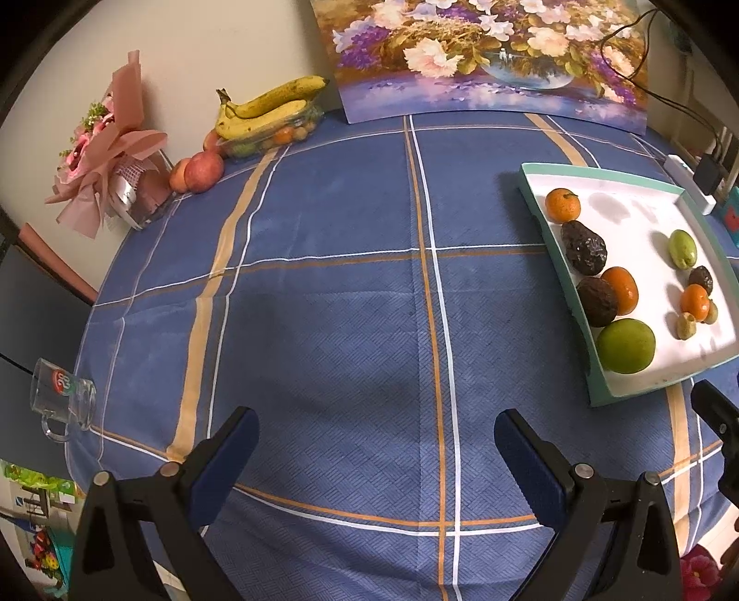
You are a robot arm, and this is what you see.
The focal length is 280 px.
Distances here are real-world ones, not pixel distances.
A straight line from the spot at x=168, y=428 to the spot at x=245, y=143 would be four hundred thirty-two millimetres long.
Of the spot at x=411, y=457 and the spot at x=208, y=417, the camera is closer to the spot at x=411, y=457.
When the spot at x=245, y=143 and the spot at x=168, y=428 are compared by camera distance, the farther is the spot at x=245, y=143.
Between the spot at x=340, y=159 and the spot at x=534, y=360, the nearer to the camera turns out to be the spot at x=534, y=360.
